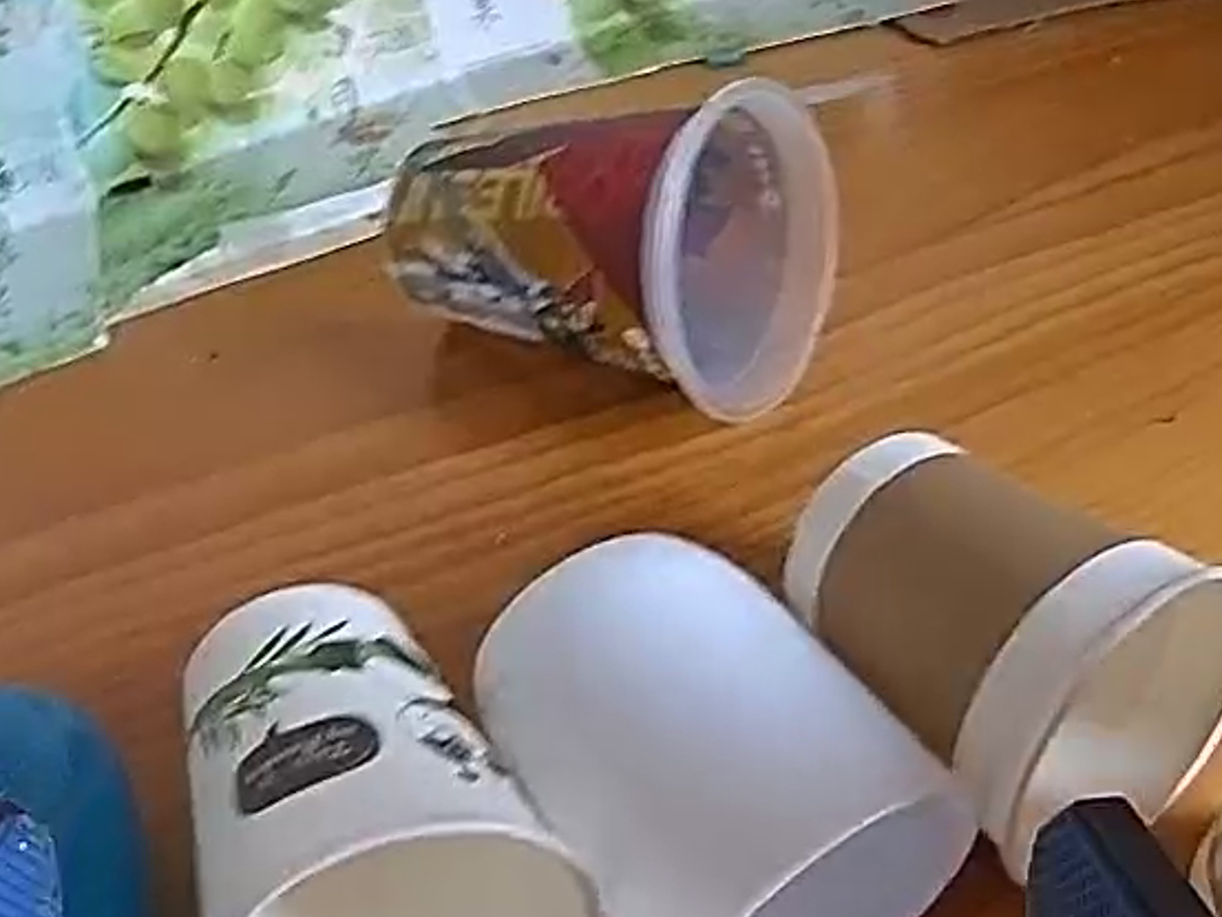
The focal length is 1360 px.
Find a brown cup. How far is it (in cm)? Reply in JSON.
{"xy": [1015, 608], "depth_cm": 23.2}
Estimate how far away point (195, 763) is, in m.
0.255
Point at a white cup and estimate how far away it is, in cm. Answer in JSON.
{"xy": [706, 785], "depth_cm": 22.7}
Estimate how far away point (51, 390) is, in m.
0.437
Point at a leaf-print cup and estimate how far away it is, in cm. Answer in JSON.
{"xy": [352, 851], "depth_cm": 21.2}
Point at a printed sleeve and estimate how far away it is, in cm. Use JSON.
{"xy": [639, 277], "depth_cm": 32.7}
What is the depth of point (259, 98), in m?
0.530
